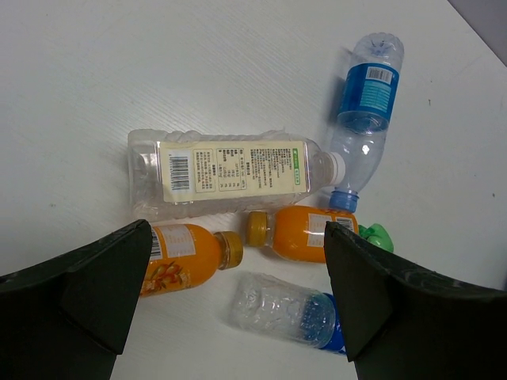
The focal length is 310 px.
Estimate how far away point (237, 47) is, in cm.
36.9
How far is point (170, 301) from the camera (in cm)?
33.4
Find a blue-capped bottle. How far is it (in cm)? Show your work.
Location: (365, 111)
Opposite edges: (337, 115), (387, 127)
Size in pixels = √((387 - 337)² + (127 - 115)²) = 51 px
Real size ≈ 6.1 cm
Depth = focal length · real size / size in pixels = 310 · 6.1 / 51 = 37.1 cm
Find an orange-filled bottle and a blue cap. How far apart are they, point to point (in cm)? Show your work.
Orange-filled bottle: at (293, 229), depth ≈ 32.6 cm
Blue cap: at (342, 201), depth ≈ 36.8 cm
Offset in the image plane ≈ 7.1 cm
Depth offset = 36.8 - 32.6 = 4.2 cm
Total distance = √(offset in the image plane² + depth offset²) = √(7.1² + 4.2²) = 8.2 cm
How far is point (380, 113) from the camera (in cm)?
36.4
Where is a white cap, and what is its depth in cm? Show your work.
Location: (338, 164)
Opposite edges: (335, 153), (338, 185)
Size in pixels = √((338 - 335)² + (185 - 153)²) = 32 px
Real size ≈ 3.6 cm
Depth = focal length · real size / size in pixels = 310 · 3.6 / 32 = 34.9 cm
